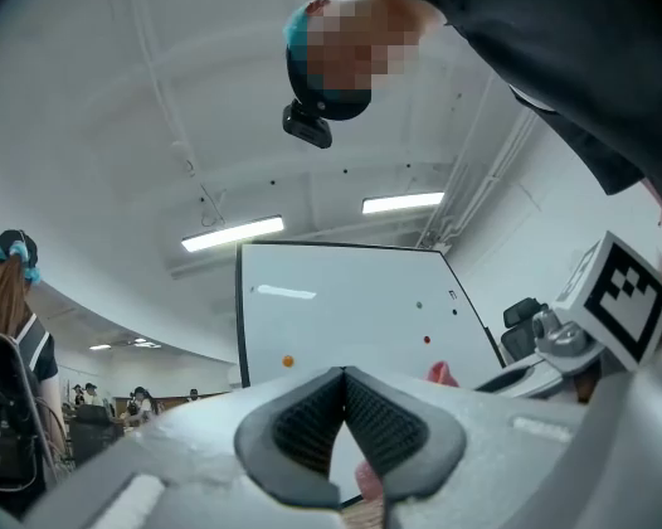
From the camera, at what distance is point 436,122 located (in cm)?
222.1

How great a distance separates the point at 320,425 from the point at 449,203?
3.887 meters

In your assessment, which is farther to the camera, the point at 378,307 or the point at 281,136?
the point at 281,136

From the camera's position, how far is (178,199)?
2.155 meters

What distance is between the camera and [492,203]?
265.1 cm

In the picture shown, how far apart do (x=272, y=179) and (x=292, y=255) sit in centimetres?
218.2

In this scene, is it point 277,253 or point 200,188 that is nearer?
point 277,253

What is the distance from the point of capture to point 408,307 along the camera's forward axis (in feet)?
2.559

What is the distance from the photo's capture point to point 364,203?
7.145 feet

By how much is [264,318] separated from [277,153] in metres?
2.329

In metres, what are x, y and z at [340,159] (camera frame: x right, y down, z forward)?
(0.126, -1.471, 2.462)

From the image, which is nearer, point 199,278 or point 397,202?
point 397,202

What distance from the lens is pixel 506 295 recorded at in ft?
8.542

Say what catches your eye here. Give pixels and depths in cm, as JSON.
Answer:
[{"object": "whiteboard", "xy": [344, 315], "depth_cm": 65.5}]

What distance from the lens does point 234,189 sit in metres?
2.413

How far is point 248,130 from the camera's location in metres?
1.872

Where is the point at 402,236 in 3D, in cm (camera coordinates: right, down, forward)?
(152.4, -61.4, 390.4)

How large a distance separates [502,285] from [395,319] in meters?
3.425
